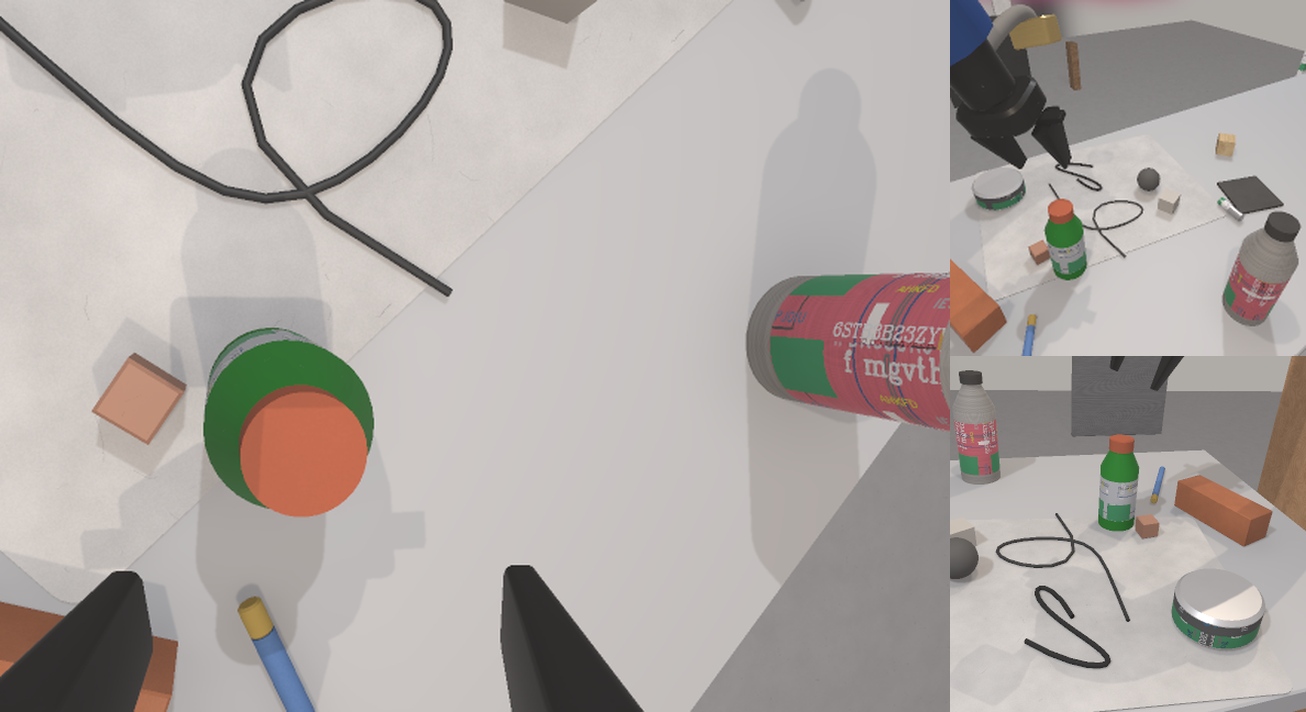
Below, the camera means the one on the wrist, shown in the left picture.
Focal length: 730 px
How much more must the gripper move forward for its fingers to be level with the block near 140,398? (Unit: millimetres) Around 144 millimetres forward.
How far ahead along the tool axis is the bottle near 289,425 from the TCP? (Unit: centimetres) Approximately 7 centimetres.
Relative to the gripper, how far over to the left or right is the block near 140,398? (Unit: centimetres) My estimate is 8 centimetres left.
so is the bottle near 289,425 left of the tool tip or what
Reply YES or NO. YES
